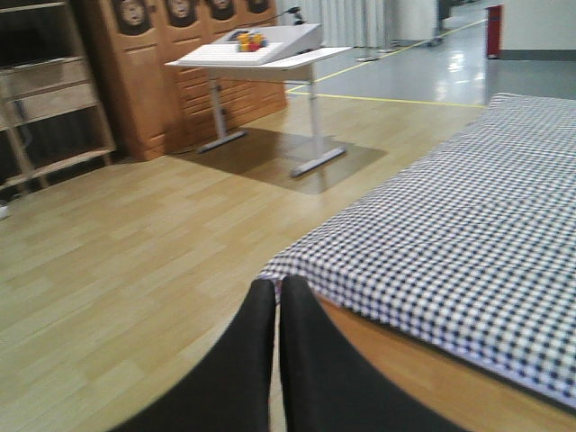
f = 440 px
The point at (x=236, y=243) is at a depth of 2.10 metres.
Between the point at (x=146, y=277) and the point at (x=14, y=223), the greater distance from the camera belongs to the point at (x=14, y=223).
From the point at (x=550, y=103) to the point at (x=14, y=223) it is 2.78 metres.
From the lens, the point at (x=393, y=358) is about 0.89 metres away.
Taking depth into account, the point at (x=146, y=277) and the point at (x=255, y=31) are 1.81 metres apart.
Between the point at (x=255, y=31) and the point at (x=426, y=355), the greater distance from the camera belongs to the point at (x=255, y=31).
